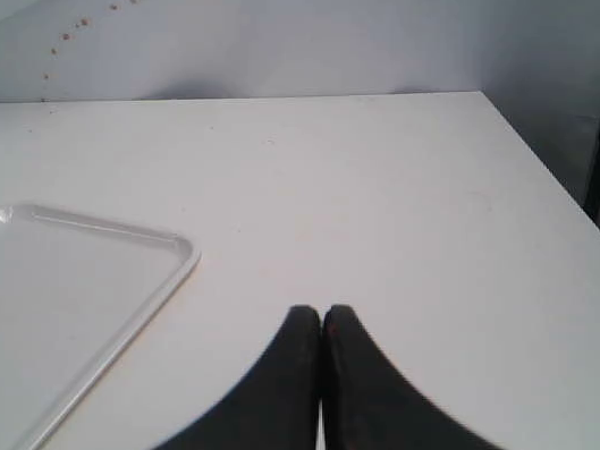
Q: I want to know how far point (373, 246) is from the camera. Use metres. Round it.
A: 0.45 m
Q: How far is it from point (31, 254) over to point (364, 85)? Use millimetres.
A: 459 mm
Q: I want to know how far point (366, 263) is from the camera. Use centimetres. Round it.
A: 43 cm
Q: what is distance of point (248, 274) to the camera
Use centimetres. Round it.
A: 42 cm
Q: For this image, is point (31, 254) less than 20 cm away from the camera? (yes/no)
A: No
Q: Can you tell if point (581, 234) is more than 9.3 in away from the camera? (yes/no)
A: Yes
